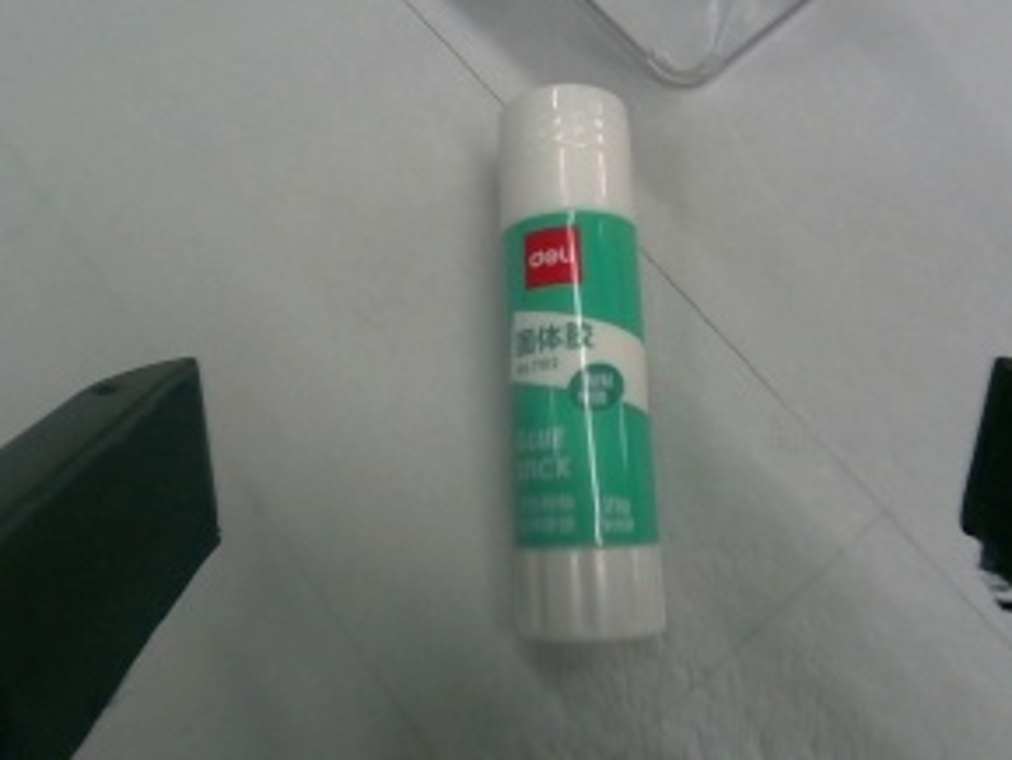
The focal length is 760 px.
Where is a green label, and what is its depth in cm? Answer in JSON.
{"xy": [583, 429], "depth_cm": 12.8}
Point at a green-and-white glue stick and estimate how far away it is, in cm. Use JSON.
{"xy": [586, 597], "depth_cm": 12.8}
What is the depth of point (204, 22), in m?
0.178
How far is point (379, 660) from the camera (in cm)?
14.0
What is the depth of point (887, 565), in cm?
14.0
